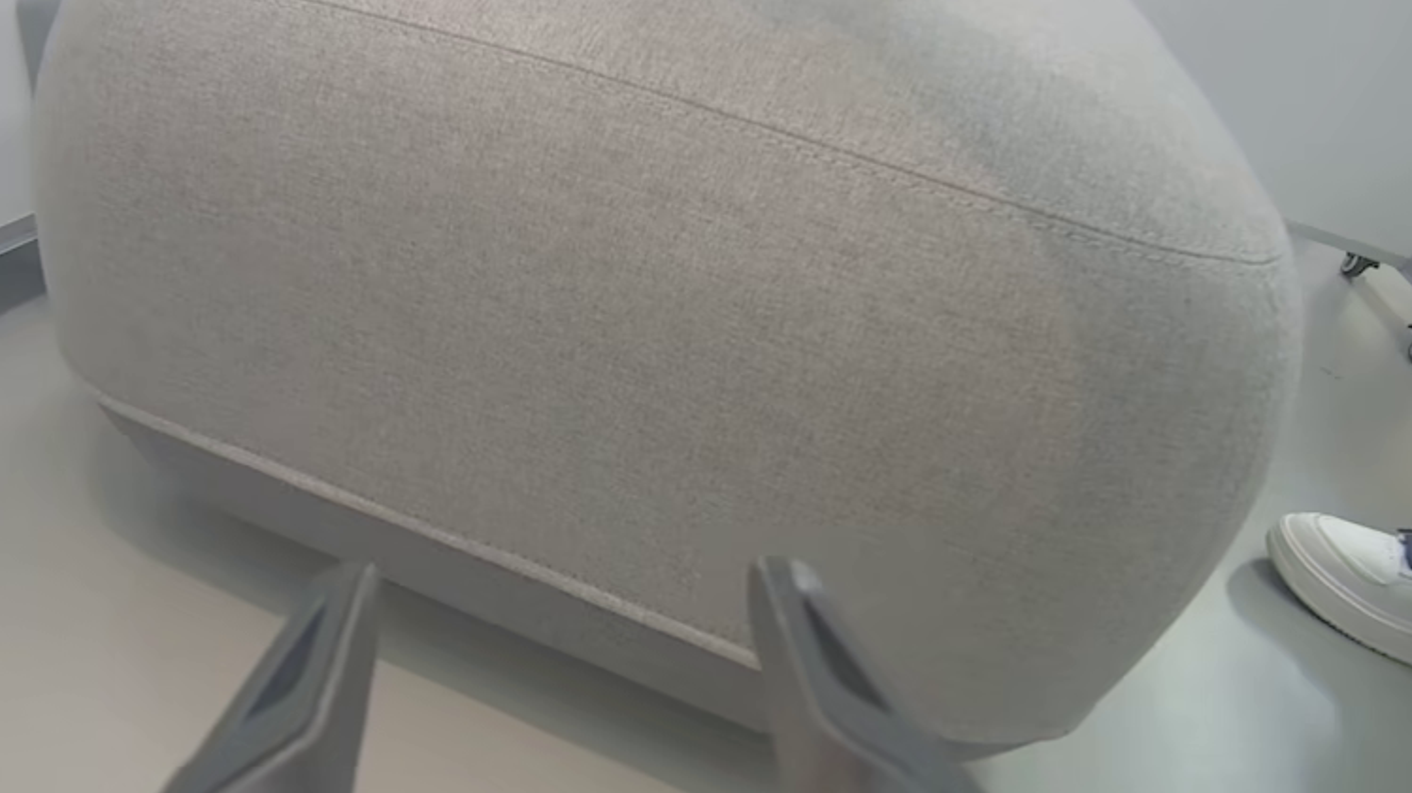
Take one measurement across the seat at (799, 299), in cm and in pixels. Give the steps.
Actual span ≈ 50.9 cm
Opposite edges: (36, 182), (1295, 376)
Span in pixels = √((1295 - 36)² + (376 - 182)²) = 1274 px
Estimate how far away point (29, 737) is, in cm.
43.7
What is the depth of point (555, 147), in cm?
32.2
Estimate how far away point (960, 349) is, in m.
0.302
